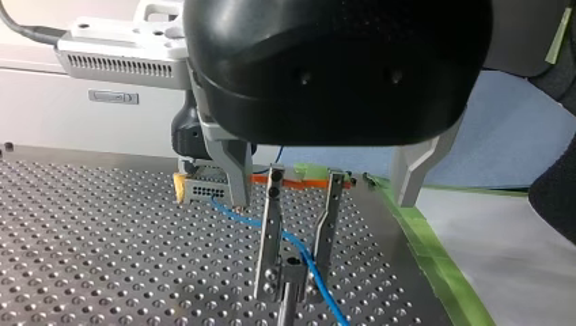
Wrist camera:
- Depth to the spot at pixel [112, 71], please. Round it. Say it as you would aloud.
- twenty-five centimetres
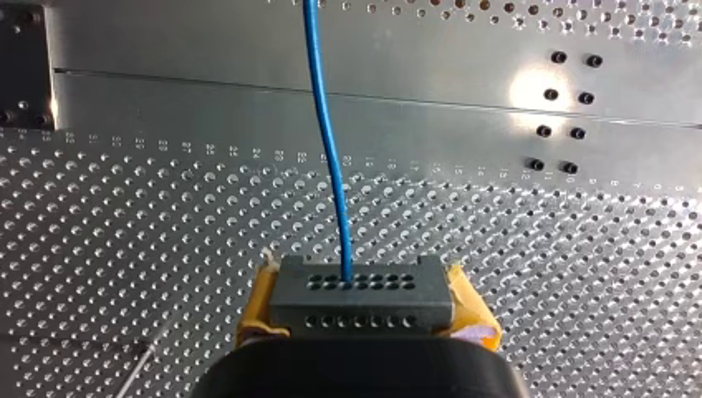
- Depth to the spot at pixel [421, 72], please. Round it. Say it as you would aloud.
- forty-two centimetres
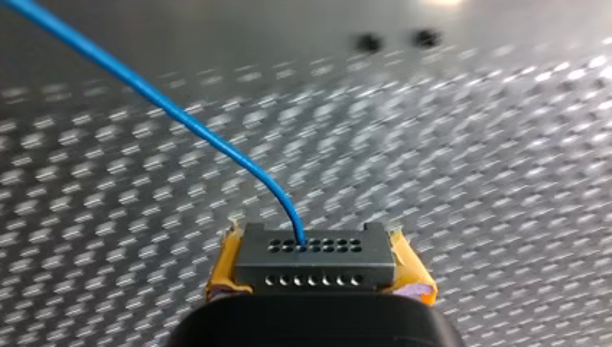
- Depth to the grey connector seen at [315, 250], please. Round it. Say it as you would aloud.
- twelve centimetres
